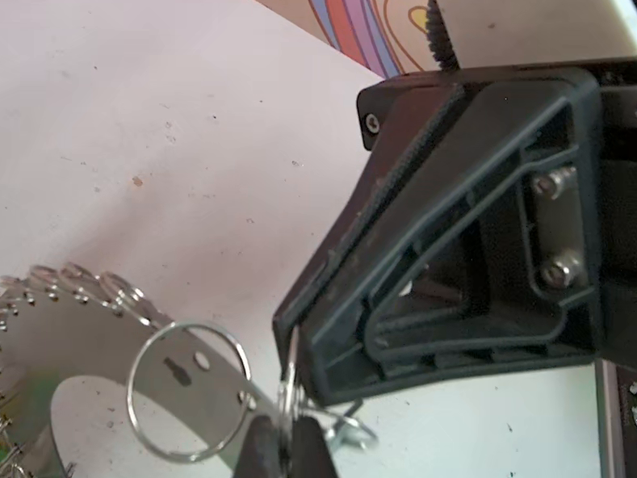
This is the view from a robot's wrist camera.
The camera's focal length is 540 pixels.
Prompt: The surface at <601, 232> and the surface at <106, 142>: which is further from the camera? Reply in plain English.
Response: Between the surface at <601, 232> and the surface at <106, 142>, the greater distance from the camera belongs to the surface at <106, 142>.

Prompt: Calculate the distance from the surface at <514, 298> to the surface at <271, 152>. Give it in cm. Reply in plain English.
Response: The surface at <271, 152> lies at a distance from the surface at <514, 298> of about 29.5 centimetres.

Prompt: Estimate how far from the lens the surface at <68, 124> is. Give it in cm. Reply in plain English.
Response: The surface at <68, 124> is at a depth of 34.9 centimetres.

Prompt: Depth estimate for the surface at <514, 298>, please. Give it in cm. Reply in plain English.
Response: Measured from the camera, the surface at <514, 298> is 14.6 centimetres away.

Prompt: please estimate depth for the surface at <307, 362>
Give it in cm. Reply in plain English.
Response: The camera is separated from the surface at <307, 362> by 11.2 centimetres.

